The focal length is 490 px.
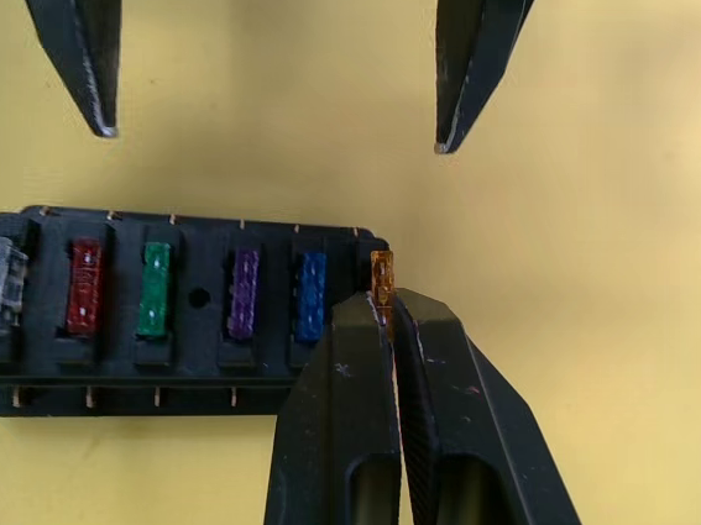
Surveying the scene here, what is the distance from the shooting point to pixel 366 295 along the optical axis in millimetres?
107

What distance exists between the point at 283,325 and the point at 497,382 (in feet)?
0.195

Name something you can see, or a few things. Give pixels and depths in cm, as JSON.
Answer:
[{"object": "tiny amber fuse", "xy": [380, 273], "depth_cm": 11.1}]

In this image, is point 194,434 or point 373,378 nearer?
point 373,378

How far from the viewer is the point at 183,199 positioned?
134mm

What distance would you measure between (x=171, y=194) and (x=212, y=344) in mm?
47

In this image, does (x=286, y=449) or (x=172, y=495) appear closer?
(x=286, y=449)

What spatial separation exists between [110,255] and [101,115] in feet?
0.106

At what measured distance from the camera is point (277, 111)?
147mm

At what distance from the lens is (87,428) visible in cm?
11.4

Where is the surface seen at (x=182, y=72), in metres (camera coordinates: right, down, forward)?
(-0.049, -0.055, 0.139)

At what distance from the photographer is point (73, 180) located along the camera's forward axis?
0.127 m

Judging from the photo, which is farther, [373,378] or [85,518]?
[85,518]

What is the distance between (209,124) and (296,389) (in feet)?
0.318

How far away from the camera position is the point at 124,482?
0.369ft

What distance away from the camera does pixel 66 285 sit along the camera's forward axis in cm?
10.5

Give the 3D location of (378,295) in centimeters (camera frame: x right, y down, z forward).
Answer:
(0.6, 0.7, 10.6)

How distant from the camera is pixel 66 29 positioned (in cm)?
8.3
